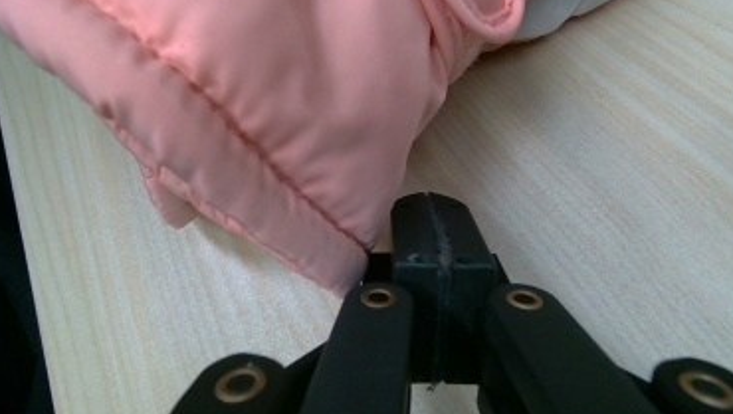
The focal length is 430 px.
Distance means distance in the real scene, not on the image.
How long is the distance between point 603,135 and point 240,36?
10.6 centimetres

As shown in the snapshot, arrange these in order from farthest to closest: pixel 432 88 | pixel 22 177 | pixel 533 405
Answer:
1. pixel 22 177
2. pixel 432 88
3. pixel 533 405

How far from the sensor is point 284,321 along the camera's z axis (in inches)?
4.85

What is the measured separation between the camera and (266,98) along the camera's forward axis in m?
0.064

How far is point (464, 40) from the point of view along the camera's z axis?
0.270ft

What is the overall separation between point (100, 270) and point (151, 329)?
3.1cm

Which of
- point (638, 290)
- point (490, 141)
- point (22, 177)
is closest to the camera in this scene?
point (638, 290)

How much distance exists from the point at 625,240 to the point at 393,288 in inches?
2.96

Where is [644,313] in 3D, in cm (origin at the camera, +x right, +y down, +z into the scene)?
(6.8, 2.6, 10.3)

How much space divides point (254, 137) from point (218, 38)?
0.015 metres

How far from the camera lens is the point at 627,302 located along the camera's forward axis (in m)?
0.105

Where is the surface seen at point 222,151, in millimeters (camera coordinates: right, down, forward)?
(-21, -8, 64)

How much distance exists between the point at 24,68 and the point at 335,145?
0.198 meters

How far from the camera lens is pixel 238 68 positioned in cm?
6.1

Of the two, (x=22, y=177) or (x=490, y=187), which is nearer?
(x=490, y=187)

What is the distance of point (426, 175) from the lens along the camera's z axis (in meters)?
0.130

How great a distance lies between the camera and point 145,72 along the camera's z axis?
58 mm

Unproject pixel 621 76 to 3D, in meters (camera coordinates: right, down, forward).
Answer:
(0.078, -0.040, 0.127)

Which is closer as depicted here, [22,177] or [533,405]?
[533,405]

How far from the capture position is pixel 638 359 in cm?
10.0

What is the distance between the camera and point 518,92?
5.22 inches

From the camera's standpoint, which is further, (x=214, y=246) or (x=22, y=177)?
(x=22, y=177)

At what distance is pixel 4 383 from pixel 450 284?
0.257 metres
